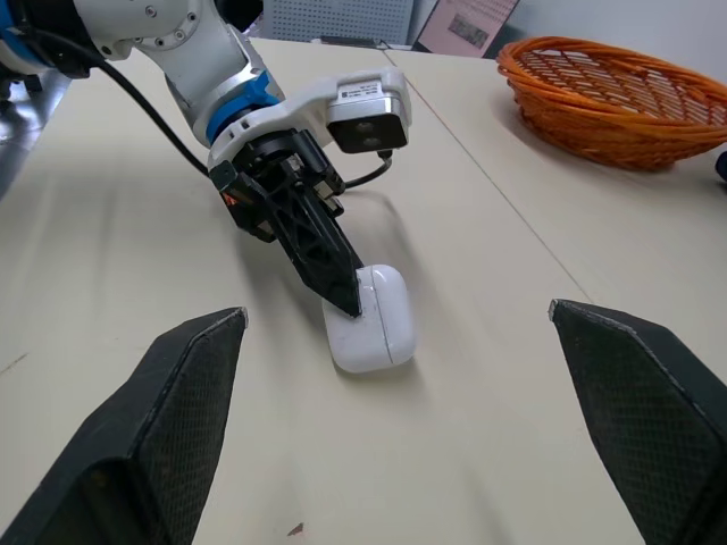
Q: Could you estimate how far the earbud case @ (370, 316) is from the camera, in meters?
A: 0.223 meters
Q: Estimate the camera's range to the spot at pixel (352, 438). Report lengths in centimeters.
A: 20.6 centimeters
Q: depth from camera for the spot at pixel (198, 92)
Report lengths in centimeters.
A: 25.1 centimeters
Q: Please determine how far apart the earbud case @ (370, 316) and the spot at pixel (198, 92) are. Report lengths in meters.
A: 0.161 meters
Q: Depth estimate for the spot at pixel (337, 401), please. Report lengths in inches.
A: 8.6 inches
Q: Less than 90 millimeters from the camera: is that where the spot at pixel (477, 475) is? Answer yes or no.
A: No
